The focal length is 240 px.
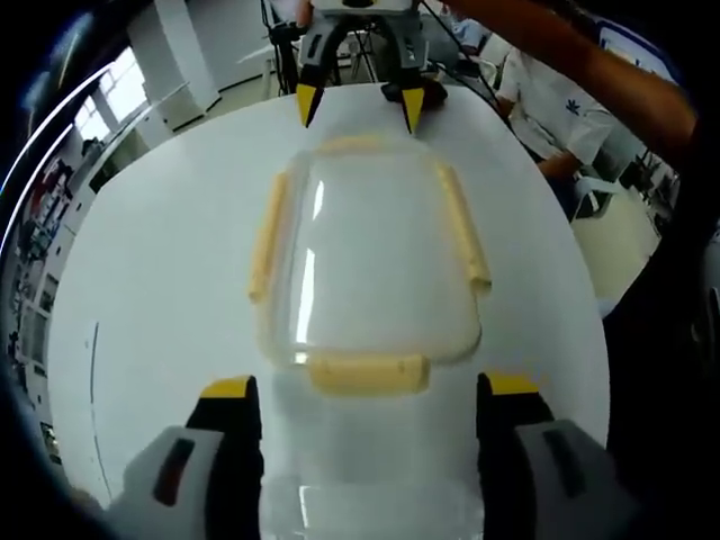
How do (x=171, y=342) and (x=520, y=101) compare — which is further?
(x=520, y=101)

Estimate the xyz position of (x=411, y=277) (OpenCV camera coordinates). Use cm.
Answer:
(3.0, 0.5, 15.3)

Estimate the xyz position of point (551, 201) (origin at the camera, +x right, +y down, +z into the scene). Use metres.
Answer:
(0.187, -0.067, 0.177)

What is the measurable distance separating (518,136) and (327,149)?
2.350 ft

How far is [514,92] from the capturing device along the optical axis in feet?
1.618

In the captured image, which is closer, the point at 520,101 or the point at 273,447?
the point at 273,447

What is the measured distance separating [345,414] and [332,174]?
194 mm

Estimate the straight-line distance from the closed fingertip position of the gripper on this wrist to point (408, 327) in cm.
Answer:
3.5

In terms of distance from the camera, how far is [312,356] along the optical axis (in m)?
0.134

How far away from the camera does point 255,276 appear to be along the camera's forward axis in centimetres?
15.9

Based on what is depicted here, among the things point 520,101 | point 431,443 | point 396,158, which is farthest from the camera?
point 520,101

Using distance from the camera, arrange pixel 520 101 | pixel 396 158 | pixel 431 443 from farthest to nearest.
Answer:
1. pixel 520 101
2. pixel 396 158
3. pixel 431 443

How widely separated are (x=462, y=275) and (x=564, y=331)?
9.3cm

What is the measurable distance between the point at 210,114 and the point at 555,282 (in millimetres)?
4051

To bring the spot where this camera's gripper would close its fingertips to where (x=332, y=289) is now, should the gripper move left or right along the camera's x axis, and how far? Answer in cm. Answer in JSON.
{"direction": "left", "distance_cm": 1.9}

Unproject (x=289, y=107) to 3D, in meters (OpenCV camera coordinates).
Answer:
(-0.124, -0.262, 0.306)

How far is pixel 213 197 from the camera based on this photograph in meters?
0.215

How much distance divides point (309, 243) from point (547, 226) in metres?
0.205

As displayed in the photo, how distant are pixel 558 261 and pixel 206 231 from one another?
0.320 metres

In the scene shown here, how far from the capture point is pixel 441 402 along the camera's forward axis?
0.116 m

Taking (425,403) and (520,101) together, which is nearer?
(425,403)

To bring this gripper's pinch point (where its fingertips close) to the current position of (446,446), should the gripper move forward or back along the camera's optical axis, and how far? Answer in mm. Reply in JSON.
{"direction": "back", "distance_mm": 22}

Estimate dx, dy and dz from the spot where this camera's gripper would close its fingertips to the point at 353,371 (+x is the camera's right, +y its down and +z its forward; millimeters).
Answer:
(-4, 9, 4)

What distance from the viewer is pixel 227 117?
33.8 centimetres

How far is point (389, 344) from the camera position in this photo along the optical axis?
13.4 centimetres

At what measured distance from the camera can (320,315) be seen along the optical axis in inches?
5.75

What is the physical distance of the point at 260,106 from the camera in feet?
1.095
